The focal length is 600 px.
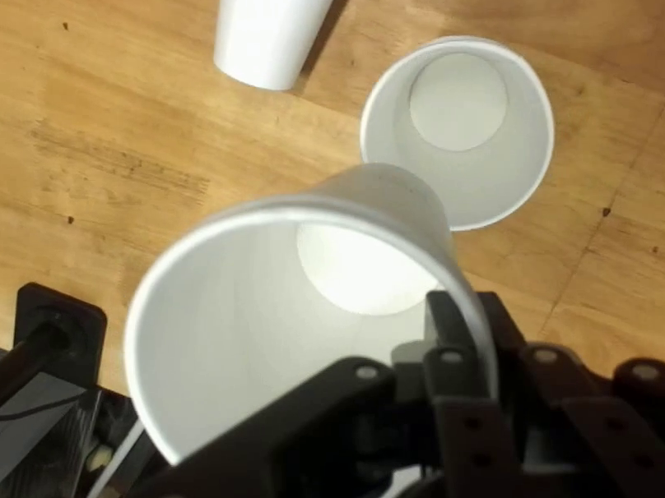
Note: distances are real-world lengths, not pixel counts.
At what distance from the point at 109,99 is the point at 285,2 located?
6.81 inches

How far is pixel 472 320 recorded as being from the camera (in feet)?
0.456

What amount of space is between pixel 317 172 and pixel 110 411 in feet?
5.116

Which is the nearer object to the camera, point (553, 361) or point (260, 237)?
point (553, 361)

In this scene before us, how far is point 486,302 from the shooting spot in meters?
0.157

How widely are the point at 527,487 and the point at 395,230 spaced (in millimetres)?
64

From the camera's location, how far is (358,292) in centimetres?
24.0

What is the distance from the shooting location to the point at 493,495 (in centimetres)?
7.8

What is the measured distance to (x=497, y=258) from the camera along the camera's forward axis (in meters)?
0.423

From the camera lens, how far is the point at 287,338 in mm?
215

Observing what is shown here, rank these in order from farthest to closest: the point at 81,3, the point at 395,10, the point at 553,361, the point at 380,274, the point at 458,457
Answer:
the point at 81,3 > the point at 395,10 > the point at 380,274 > the point at 553,361 > the point at 458,457

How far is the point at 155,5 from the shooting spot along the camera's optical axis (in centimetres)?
40.2

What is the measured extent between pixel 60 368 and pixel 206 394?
1.349ft

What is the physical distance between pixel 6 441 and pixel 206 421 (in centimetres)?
122.7

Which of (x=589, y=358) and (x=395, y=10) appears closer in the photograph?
(x=395, y=10)

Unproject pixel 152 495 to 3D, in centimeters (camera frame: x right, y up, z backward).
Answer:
(-2.6, -3.6, -8.8)

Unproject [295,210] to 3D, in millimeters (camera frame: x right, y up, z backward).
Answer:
(-8, 8, -134)

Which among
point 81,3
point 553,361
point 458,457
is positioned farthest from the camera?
point 81,3

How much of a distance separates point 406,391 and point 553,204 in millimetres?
313

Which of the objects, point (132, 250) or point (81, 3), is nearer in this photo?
point (81, 3)

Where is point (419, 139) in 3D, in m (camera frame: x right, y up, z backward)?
(0.054, 0.069, -0.375)

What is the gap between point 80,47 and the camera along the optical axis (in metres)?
0.425

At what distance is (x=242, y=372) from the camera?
192mm
